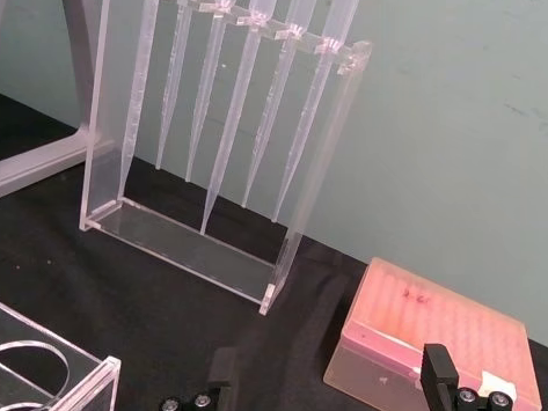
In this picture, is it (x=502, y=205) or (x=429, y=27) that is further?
(x=502, y=205)

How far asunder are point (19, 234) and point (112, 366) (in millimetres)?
202

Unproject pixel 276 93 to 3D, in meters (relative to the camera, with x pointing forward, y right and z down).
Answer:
(0.282, 0.002, -0.069)

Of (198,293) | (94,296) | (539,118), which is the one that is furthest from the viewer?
(539,118)

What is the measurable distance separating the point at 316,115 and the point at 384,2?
1.243 feet

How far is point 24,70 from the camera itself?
86.1 centimetres

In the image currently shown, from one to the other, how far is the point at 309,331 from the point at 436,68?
442 mm

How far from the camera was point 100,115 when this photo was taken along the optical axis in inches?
12.16

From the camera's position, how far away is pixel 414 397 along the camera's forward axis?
0.259 meters

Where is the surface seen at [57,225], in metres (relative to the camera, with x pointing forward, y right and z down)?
(0.343, -0.159, 0.015)

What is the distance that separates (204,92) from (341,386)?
0.673 feet

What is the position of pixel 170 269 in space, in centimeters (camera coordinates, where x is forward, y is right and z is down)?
(33.6, -7.5, 4.7)

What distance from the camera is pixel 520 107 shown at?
1.919 ft

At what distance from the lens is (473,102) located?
605 millimetres

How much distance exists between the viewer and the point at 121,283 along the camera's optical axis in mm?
311

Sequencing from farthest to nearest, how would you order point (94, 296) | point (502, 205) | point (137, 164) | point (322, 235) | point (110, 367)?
point (322, 235)
point (502, 205)
point (137, 164)
point (94, 296)
point (110, 367)

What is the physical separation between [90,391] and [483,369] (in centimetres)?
21.3

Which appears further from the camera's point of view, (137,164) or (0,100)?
(0,100)

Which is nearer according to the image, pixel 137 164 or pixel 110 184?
pixel 110 184

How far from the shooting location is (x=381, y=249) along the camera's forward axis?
75.8cm

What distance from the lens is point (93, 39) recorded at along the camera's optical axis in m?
0.380

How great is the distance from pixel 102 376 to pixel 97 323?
0.412ft

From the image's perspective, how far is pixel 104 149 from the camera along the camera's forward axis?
1.073 ft
